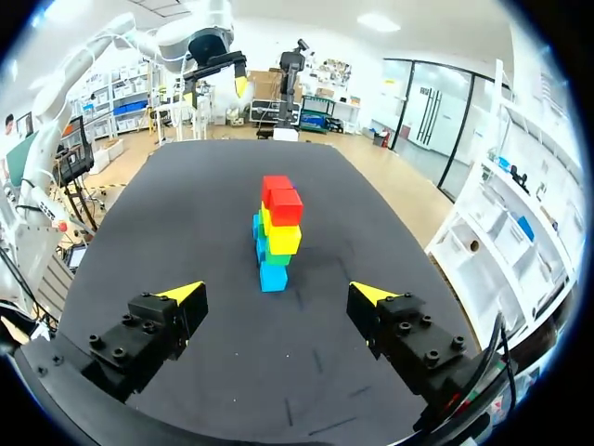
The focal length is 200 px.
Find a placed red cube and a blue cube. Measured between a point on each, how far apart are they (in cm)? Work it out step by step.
Placed red cube: pixel (273, 181), depth ≈ 23.3 cm
Blue cube: pixel (273, 276), depth ≈ 23.5 cm
Offset in the image plane ≈ 11.6 cm
Depth offset = 23.5 - 23.3 = 0.2 cm
Straight-line distance = √(offset in the image plane² + depth offset²) = √(11.6² + 0.2²) = 11.6 cm
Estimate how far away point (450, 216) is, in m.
1.05
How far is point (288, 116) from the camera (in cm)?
236.8
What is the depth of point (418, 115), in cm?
306.5
